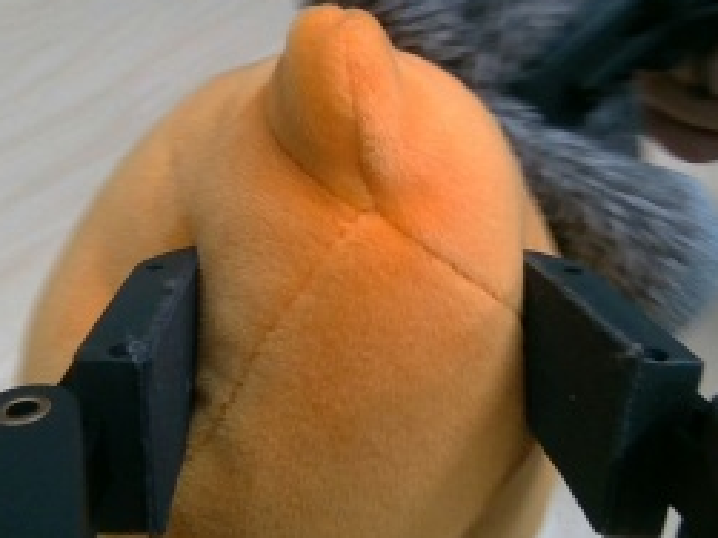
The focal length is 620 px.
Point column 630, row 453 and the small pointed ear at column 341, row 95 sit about 2.2 in from each other.
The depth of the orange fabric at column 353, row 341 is 3.3 in.
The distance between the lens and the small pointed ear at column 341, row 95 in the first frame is 3.3 in.
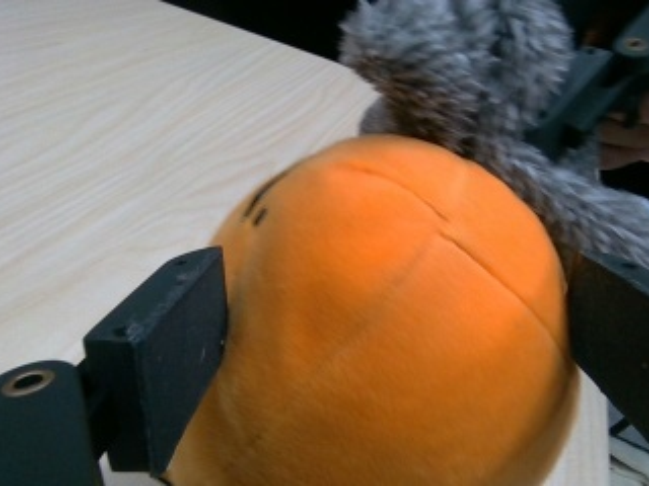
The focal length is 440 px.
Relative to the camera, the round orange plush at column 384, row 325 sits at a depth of 3.6 in.
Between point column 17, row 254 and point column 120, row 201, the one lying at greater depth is point column 120, row 201.
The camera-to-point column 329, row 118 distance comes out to 15.0 in.
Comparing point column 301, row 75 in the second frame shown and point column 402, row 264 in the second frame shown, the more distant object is point column 301, row 75 in the second frame shown.
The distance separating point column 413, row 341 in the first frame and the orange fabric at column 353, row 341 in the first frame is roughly 0.3 in.
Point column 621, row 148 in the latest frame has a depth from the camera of 7.6 in.
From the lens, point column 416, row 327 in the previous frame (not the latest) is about 3.3 in away.
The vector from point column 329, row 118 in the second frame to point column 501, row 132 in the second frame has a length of 11.4 in.
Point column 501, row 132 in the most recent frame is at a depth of 4.1 in.
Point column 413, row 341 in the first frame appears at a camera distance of 3.3 in.
